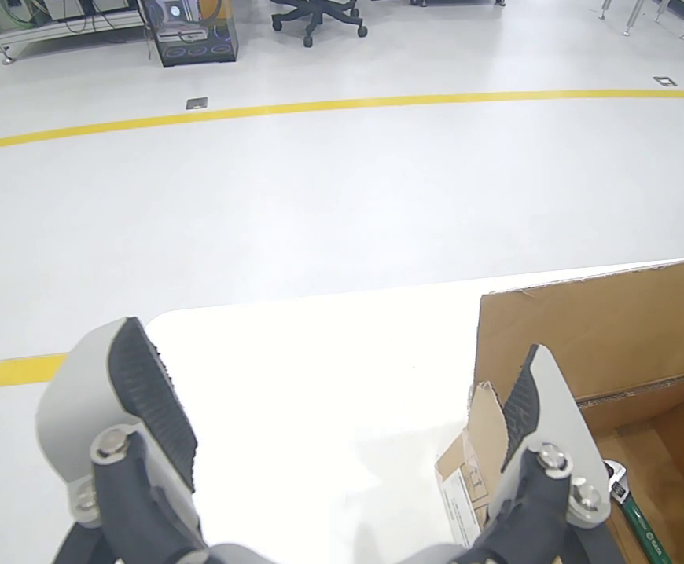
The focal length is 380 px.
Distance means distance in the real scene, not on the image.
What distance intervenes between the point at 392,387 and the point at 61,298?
140.0cm

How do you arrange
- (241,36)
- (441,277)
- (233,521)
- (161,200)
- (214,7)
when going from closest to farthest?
(233,521)
(441,277)
(161,200)
(214,7)
(241,36)

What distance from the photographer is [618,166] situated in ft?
6.10

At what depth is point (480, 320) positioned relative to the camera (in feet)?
0.89

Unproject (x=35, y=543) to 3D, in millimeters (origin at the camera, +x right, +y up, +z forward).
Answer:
(-798, -670, 836)

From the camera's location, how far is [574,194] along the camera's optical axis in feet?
5.66

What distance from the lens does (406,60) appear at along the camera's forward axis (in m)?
2.53

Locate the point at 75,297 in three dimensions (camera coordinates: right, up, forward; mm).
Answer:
(-984, -52, 1353)

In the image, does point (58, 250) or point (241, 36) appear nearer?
point (58, 250)

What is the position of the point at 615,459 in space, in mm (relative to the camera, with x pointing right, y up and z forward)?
(338, -216, 425)

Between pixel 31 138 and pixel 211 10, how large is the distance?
1.28 m

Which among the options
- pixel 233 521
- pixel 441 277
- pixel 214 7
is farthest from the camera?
pixel 214 7

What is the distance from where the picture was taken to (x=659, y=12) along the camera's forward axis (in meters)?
3.14

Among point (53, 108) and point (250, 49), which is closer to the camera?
point (53, 108)

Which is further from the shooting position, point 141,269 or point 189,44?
point 189,44

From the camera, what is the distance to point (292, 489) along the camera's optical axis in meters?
0.41

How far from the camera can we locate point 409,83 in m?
2.33

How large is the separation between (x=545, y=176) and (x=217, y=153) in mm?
1566

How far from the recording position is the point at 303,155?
6.183 feet

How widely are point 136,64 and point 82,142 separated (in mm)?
882

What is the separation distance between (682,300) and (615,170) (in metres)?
1.95

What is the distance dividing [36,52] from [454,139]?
3007mm

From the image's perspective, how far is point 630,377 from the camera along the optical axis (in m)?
0.32
